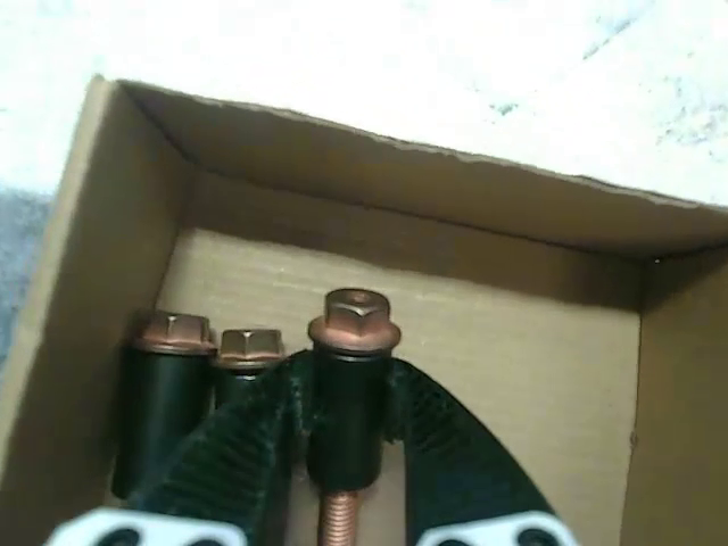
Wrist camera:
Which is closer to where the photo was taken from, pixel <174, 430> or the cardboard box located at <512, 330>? pixel <174, 430>
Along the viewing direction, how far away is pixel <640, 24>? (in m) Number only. 0.180
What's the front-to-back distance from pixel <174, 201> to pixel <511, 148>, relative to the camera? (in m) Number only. 0.028
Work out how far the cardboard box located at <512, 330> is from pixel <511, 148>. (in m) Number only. 0.059
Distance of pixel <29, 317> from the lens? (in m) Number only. 0.089
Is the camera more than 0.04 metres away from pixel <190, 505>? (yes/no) yes
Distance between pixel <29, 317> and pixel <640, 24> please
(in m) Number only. 0.202
